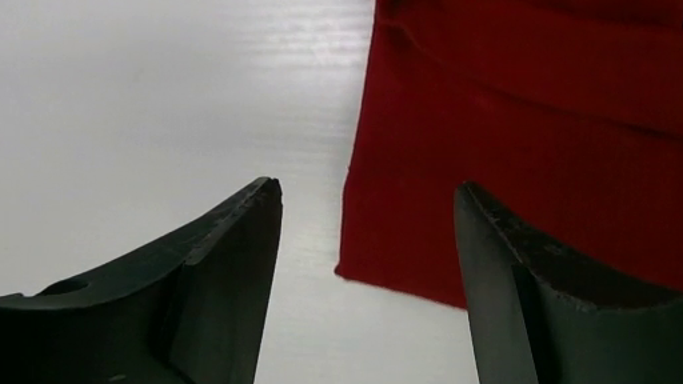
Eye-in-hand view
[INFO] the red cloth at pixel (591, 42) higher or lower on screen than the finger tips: Higher
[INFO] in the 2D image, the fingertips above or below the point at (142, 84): Below
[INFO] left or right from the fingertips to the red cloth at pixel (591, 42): Right
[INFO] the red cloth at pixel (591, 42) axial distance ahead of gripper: 2.8 in
